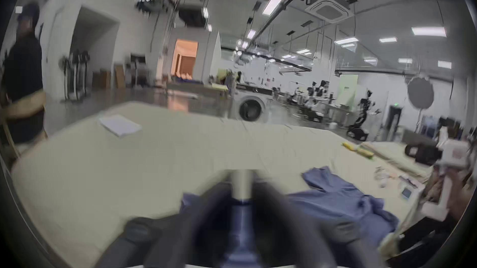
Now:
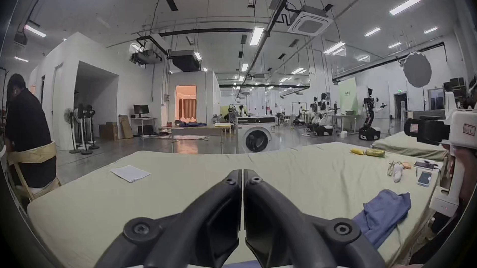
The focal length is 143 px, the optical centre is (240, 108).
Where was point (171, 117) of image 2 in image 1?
[166, 71]
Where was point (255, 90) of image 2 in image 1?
[256, 60]
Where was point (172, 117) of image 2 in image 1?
[167, 70]
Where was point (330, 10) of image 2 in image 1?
[353, 4]
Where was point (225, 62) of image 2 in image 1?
[232, 24]
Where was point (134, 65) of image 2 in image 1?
[138, 12]
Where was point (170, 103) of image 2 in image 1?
[168, 56]
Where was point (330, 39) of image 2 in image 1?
[344, 32]
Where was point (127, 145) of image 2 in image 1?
[118, 94]
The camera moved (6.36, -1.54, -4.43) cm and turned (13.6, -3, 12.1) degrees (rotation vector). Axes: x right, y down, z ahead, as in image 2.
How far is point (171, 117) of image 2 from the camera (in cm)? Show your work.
In image 1: (166, 71)
Lens distortion: too large to triangulate
Estimated depth ≈ 675.7 cm
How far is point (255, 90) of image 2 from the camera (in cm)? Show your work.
In image 1: (256, 60)
Lens distortion: small
With the camera's turn undone = (256, 60) rotated by (-13.6, 3, -12.1) degrees = (256, 92)
Disparity in y = 92 − 90 = 2 px, too small to triangulate
Estimated depth ≈ 865.8 cm
